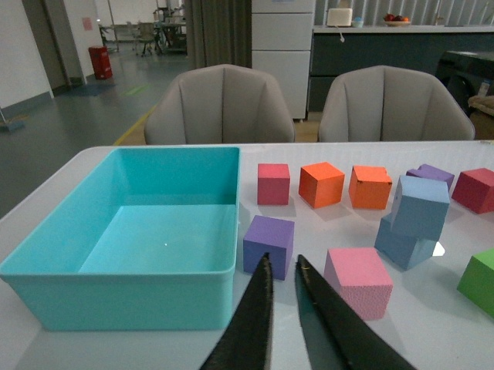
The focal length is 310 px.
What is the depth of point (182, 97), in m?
1.012
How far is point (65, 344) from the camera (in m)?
0.341
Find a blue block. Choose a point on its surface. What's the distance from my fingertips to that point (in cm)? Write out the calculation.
Where the fingertips would meet: pixel (273, 254), depth ≈ 10.2 cm
Blue block: pixel (407, 250), depth ≈ 41.8 cm
Ahead = object depth − fingertip depth = 41.8 − 10.2 = 31.6 cm
Right of the fingertips ≈ 21.0 cm
Down from the fingertips ≈ 6.3 cm
Straight-line distance = √(ahead² + right² + down²) = √(31.6² + 21.0² + 6.3²) = 38.5 cm
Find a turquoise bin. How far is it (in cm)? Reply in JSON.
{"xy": [134, 253], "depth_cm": 46.8}
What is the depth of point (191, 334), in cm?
35.1
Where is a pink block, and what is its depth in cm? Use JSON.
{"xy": [356, 271], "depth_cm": 34.7}
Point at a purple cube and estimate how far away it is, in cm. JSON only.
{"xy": [270, 235], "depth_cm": 40.6}
